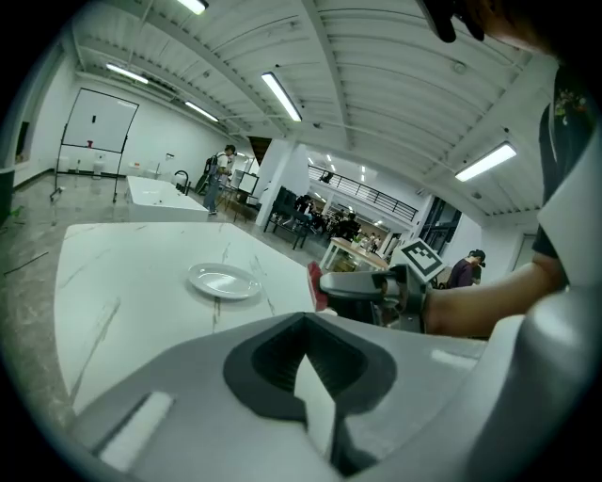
The surface at (377, 145) and the surface at (269, 208): which of them is farther from the lens?
=> the surface at (269, 208)
The surface at (373, 124) and the surface at (262, 281): which of them is farther from the lens?
=> the surface at (373, 124)
The surface at (324, 296) and the surface at (394, 131): which of them is farther from the lens?
=> the surface at (394, 131)
More than 0.5 feet between the camera and the surface at (249, 304)? Return a boolean.
=> true
